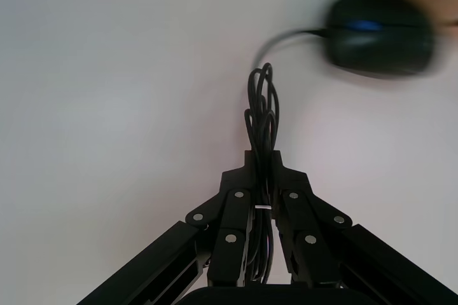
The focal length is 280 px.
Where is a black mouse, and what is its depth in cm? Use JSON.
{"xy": [378, 41], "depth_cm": 20.8}
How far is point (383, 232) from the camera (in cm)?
22.6
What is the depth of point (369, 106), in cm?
22.8
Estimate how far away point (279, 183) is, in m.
0.122
